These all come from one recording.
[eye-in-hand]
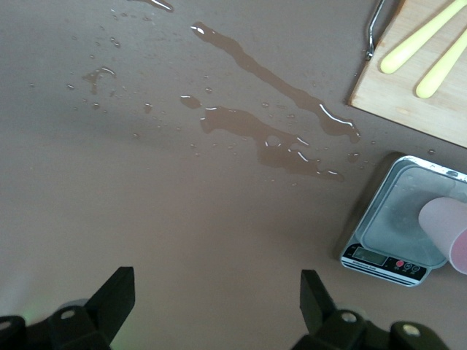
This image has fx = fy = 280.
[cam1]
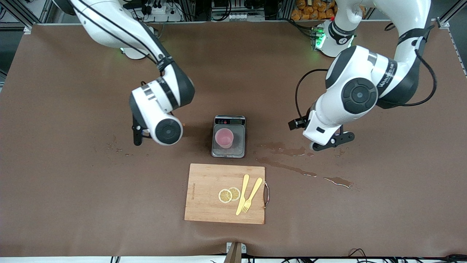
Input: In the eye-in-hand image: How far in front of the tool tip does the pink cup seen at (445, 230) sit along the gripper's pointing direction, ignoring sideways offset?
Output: 0.176m.
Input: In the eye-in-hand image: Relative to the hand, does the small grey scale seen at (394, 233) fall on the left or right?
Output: Right.
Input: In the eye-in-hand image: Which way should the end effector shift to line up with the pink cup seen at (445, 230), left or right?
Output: Right.
